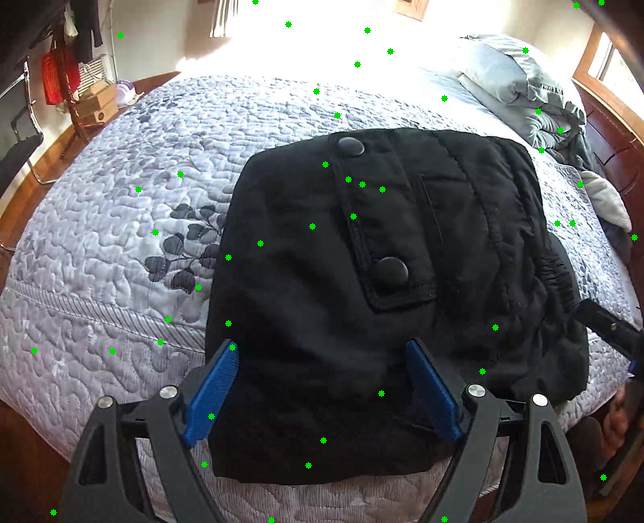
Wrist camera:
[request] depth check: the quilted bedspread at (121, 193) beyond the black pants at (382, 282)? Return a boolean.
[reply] True
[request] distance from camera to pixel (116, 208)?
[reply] 18.5 cm
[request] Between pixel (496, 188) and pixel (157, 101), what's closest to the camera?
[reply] Pixel (496, 188)
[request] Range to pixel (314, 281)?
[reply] 12.3 cm
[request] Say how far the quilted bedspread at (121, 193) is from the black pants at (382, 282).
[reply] 28.1 cm
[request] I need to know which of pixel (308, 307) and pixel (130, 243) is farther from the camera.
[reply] Pixel (130, 243)
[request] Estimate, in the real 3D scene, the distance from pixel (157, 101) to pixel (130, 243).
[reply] 41.2 cm
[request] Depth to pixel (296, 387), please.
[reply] 10.8 cm
